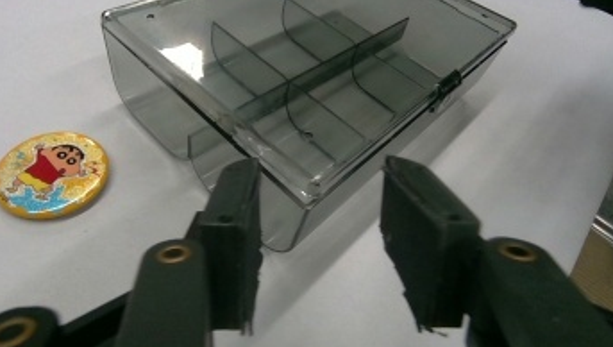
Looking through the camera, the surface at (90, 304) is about 5 inches away.
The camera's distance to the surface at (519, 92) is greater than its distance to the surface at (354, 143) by 3 inches.
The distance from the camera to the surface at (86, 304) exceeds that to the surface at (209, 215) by 2 inches.
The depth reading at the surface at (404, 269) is 3 inches.
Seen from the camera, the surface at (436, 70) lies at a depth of 11 inches.
